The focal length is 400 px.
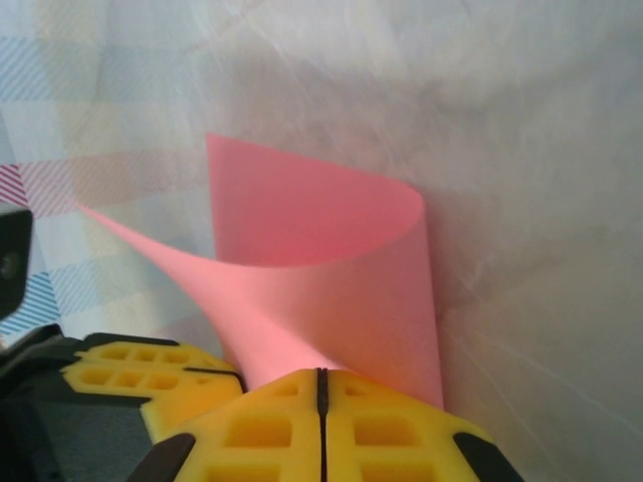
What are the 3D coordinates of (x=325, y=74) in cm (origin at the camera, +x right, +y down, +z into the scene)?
(0.2, -3.7, 8.7)

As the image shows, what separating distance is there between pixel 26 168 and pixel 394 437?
1.857 feet

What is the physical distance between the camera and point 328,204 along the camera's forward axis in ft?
0.317

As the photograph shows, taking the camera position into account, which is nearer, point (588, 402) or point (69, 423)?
point (588, 402)

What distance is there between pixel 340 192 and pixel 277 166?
0.95 inches

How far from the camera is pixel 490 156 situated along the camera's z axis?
0.065m

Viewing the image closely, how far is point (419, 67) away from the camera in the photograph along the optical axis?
0.071 metres

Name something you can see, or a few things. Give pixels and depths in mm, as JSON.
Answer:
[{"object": "sheet", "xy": [331, 221], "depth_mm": 97}]

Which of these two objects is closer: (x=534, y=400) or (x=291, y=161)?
(x=534, y=400)

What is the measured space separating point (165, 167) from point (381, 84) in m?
0.117

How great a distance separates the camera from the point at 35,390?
13.2 cm

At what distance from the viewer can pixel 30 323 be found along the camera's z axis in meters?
0.632

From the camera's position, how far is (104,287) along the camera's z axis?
31.5cm

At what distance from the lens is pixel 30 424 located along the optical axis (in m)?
0.128

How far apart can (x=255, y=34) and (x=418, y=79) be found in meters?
0.052

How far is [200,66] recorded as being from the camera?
12.5cm

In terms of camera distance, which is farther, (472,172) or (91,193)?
(91,193)

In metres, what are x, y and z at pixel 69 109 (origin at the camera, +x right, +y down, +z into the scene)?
(-0.164, -0.088, 0.260)
